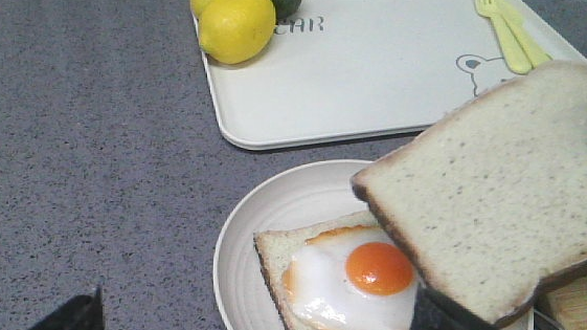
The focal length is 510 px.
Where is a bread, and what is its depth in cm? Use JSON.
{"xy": [481, 199], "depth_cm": 26.5}
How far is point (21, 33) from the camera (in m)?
0.548
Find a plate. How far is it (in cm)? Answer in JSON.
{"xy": [310, 194], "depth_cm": 39.1}
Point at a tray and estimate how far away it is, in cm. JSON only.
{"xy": [377, 56], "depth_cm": 53.0}
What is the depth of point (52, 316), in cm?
8.9
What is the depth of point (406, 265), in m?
0.327
